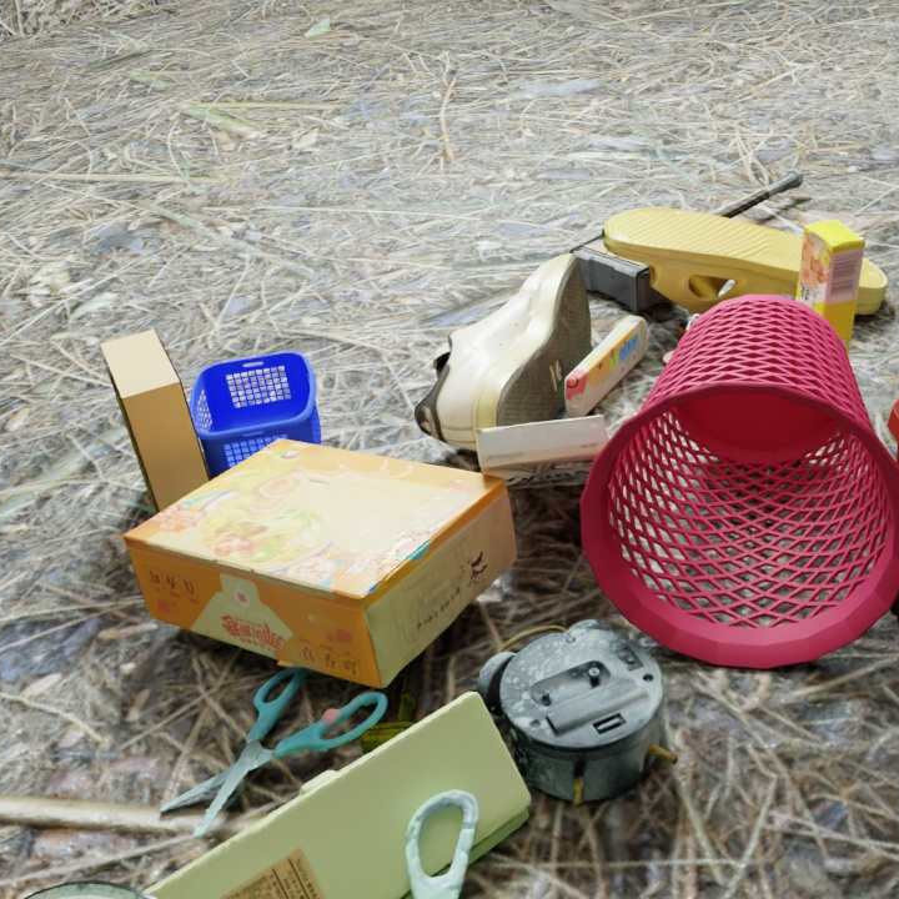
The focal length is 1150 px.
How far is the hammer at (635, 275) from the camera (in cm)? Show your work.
Edges: (570, 251), (802, 179)
True size across the line of sight ≈ 24.6 cm
Size in the image = sqrt((802 - 570)^2 + (251 - 179)^2) = 243 px
Distance = focal length * true size / size in the image = 1150 * 24.6 / 243 = 116.4 cm
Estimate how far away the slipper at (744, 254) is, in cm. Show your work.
Edges: (603, 245), (887, 281)
True size across the line of sight ≈ 25.5 cm
Size in the image = sqrt((887 - 603)^2 + (281 - 245)^2) = 286 px
Distance = focal length * true size / size in the image = 1150 * 25.5 / 286 = 102.5 cm
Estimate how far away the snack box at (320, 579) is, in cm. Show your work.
Edges: (131, 530), (486, 589)
True size across the line of sight ≈ 22.6 cm
Size in the image = sqrt((486 - 131)^2 + (589 - 530)^2) = 360 px
Distance = focal length * true size / size in the image = 1150 * 22.6 / 360 = 72.2 cm
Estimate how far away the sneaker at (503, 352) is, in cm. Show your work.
Edges: (419, 428), (587, 297)
True size across the line of sight ≈ 17.5 cm
Size in the image = sqrt((587 - 419)^2 + (428 - 297)^2) = 213 px
Distance = focal length * true size / size in the image = 1150 * 17.5 / 213 = 94.5 cm
